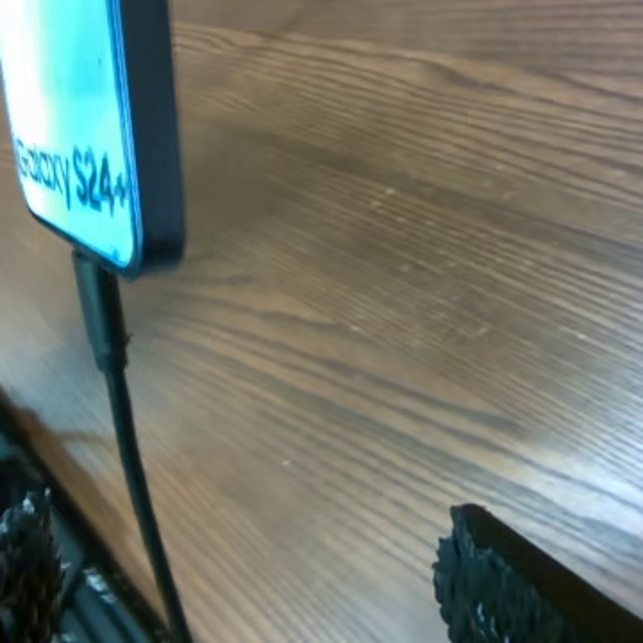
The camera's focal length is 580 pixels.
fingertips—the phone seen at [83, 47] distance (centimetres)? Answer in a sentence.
The gap between the jaw tips and the phone seen at [83, 47] is about 7.8 cm.

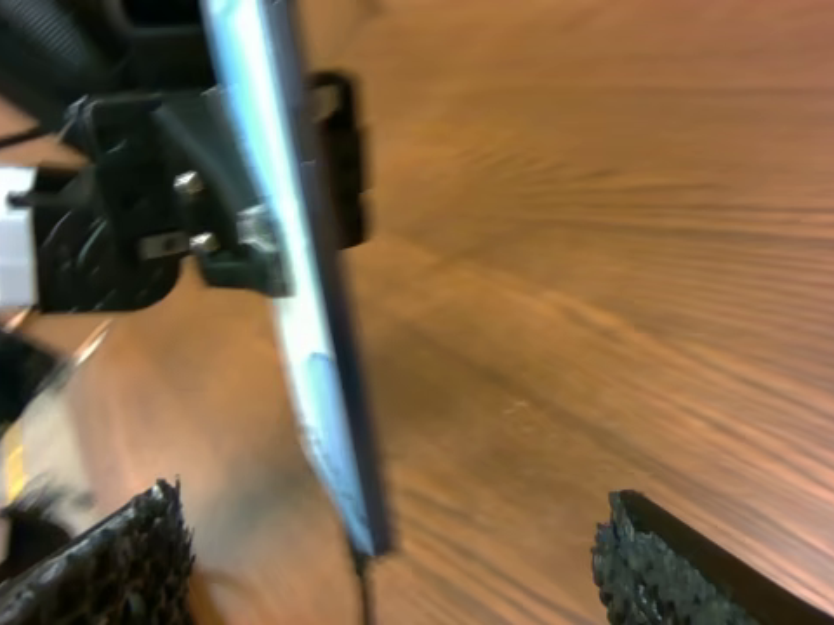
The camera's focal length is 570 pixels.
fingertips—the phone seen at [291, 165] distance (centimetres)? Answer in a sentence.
The gap between the jaw tips and the phone seen at [291, 165] is about 7.2 cm.

